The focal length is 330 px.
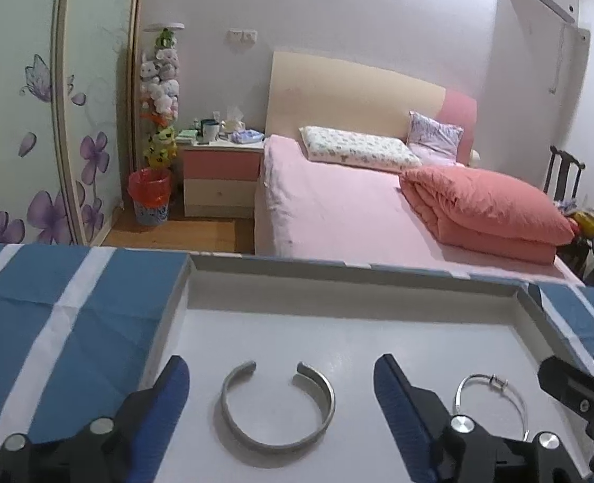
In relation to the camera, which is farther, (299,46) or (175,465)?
(299,46)

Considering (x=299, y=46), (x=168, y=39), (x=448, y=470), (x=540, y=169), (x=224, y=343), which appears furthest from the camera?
(x=540, y=169)

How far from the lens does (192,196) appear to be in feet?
6.056

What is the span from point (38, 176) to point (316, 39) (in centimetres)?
171.4

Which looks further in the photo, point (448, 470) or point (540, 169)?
point (540, 169)

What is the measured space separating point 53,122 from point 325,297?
1375mm

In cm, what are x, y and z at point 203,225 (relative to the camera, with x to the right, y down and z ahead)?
(-54.3, -9.9, 184.5)

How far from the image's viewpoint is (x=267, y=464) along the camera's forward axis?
142 mm

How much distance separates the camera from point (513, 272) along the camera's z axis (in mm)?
1045

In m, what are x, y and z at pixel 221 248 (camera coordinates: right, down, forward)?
(-0.390, 0.035, 1.666)

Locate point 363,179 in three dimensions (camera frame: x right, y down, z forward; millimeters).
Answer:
(320, -304, 1542)

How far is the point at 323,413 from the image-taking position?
17.4 centimetres

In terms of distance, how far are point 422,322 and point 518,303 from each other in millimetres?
125

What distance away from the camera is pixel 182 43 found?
167.6cm

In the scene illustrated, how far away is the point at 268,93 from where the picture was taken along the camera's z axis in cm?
187.3

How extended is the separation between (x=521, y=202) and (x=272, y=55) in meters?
1.608

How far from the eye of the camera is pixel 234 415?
166mm

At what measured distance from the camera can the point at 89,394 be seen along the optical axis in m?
0.156

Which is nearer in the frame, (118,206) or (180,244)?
(180,244)

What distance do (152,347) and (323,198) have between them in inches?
45.43

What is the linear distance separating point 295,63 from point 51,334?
200.2 centimetres

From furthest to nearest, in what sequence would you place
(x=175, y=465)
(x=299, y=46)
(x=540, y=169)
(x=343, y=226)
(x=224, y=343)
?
(x=540, y=169) → (x=299, y=46) → (x=343, y=226) → (x=224, y=343) → (x=175, y=465)

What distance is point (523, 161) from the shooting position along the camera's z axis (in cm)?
229.1
